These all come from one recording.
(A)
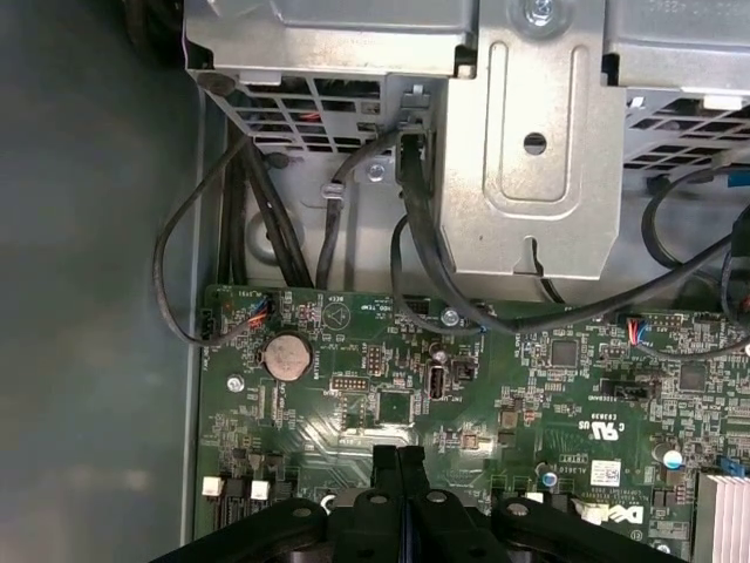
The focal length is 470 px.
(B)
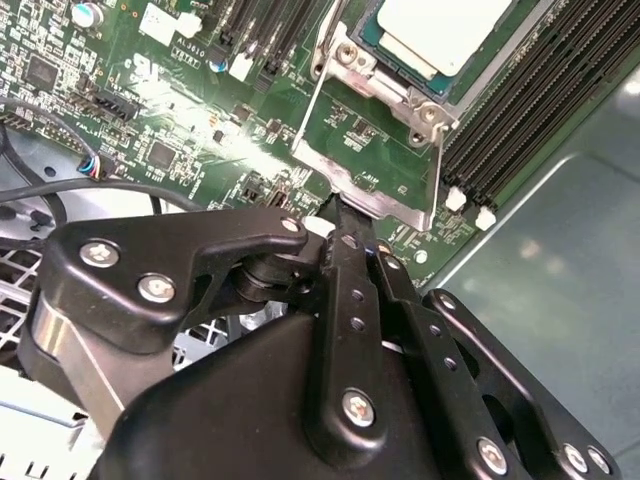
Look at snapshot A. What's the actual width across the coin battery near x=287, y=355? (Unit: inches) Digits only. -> 0.8
